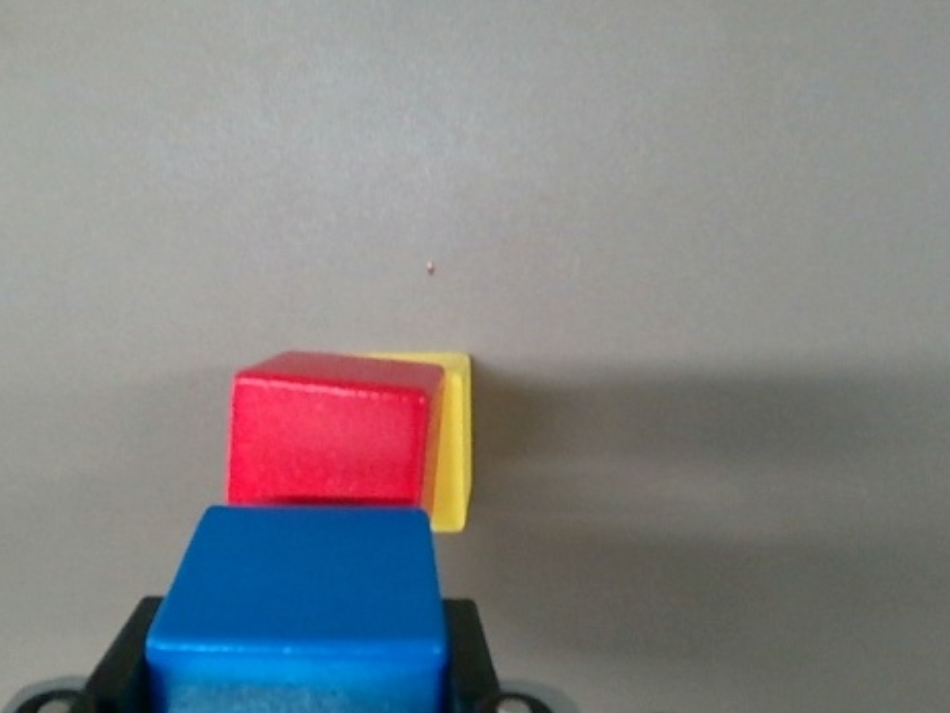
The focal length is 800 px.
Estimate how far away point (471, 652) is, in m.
0.134
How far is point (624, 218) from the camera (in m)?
0.268
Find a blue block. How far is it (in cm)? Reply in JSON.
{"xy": [301, 691], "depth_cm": 12.9}
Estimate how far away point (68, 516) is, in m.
0.322
